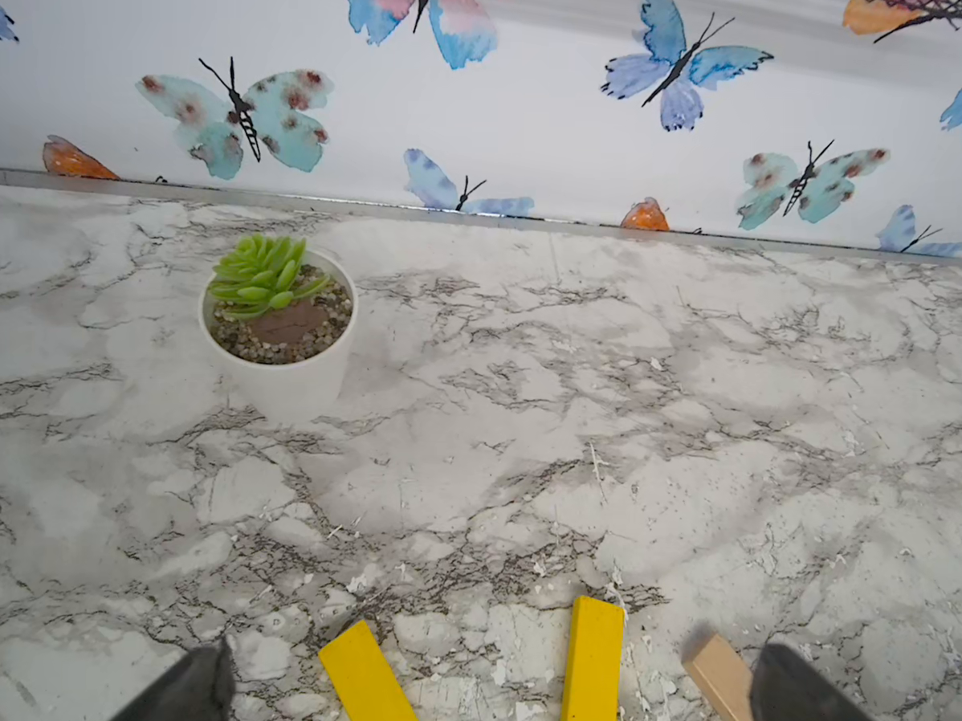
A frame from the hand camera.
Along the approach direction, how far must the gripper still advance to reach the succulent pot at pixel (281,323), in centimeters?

23.5 centimeters or so.

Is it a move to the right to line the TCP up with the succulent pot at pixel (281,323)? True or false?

False.

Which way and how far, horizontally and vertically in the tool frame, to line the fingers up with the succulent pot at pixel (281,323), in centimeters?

Move the gripper 11.8 centimeters to the left and 3.9 centimeters down.

